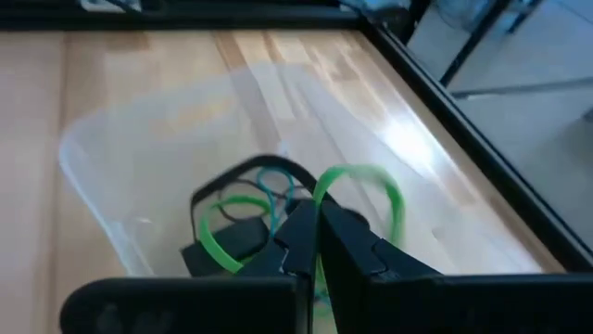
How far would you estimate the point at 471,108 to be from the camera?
195.5 centimetres

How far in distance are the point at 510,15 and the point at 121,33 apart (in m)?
3.673

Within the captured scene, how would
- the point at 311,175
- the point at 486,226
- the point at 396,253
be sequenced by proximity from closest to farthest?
the point at 396,253 → the point at 311,175 → the point at 486,226

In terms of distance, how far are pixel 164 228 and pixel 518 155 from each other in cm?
209.8

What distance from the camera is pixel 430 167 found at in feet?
0.934

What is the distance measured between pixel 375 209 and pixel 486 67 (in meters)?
2.672

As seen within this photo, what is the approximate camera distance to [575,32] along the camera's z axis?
3.171m

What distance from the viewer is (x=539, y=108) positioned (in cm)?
213.3

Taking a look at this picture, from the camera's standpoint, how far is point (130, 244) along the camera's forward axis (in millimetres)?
185

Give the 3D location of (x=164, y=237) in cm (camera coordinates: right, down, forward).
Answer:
(-8.4, 4.6, 19.2)

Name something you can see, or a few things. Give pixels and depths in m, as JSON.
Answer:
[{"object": "bin", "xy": [112, 139], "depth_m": 0.229}]

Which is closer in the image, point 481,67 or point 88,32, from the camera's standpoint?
point 88,32

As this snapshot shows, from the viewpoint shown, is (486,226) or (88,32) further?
(88,32)

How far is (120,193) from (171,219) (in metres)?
0.040

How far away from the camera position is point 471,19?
2.732 meters

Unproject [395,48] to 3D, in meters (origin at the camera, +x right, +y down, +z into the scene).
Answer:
(0.128, -0.149, 0.384)

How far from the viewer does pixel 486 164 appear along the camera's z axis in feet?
0.958

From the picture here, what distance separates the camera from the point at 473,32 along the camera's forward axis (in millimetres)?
1353
